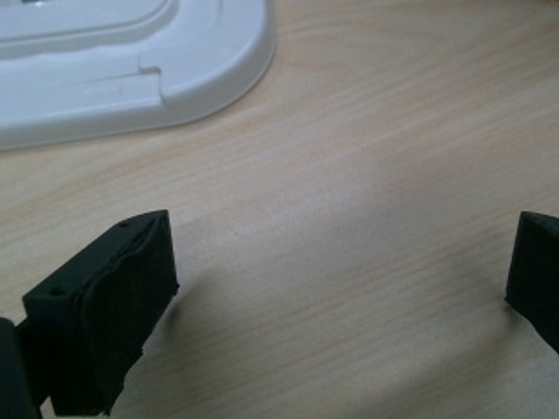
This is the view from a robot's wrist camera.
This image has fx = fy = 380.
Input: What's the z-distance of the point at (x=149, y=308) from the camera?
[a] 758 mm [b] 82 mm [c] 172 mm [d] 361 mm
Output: b
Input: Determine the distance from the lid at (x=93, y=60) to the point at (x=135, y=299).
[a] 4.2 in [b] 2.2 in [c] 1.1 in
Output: a
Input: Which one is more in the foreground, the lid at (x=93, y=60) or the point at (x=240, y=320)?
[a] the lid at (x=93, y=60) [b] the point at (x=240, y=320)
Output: b
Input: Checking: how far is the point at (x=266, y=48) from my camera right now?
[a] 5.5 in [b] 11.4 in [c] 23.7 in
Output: a
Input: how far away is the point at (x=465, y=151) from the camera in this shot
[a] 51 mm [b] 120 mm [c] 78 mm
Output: b
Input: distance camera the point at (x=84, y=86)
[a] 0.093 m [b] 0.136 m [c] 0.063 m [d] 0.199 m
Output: b
